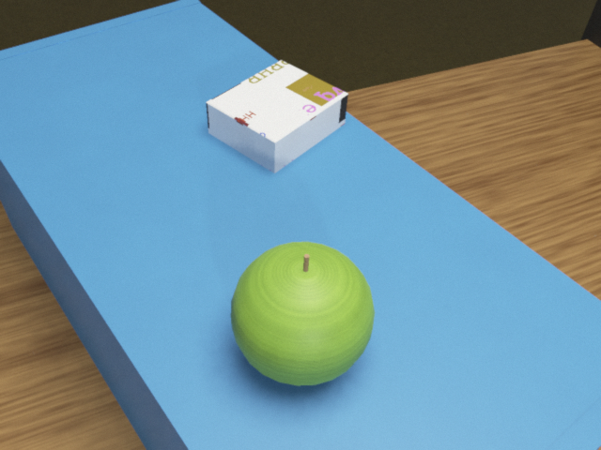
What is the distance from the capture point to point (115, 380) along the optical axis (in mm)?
438

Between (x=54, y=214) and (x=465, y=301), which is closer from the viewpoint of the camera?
(x=465, y=301)

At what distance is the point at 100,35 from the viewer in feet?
1.814

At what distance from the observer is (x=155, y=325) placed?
334 millimetres

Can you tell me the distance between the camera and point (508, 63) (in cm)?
91.5

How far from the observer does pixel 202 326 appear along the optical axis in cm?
33.5

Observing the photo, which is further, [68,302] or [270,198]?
[68,302]

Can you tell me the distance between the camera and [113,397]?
1.659 feet

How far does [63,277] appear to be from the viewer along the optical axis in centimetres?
42.4

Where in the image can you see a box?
(276,114)

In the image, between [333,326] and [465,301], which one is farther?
[465,301]

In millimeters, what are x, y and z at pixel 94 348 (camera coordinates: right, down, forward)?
(-161, 96, 464)

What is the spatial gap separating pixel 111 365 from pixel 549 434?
0.281 metres

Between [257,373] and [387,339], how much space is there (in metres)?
0.075

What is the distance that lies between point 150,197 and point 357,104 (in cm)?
47.7

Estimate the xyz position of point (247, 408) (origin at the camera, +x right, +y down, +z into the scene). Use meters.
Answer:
(-0.027, 0.093, 0.302)

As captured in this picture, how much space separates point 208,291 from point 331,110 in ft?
0.572

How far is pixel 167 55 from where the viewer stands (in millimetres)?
533
